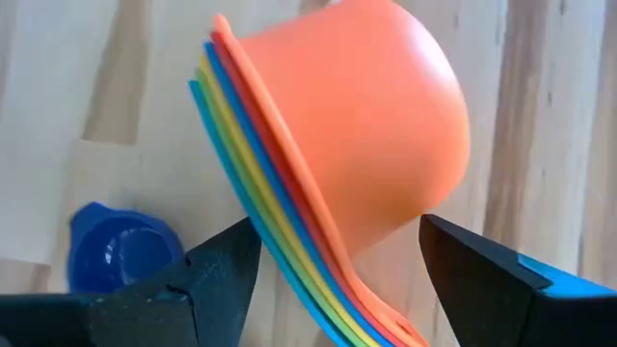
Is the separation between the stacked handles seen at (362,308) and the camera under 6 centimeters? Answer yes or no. no
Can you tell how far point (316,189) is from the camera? approximately 7.6 centimeters
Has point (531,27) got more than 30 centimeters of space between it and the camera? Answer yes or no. no
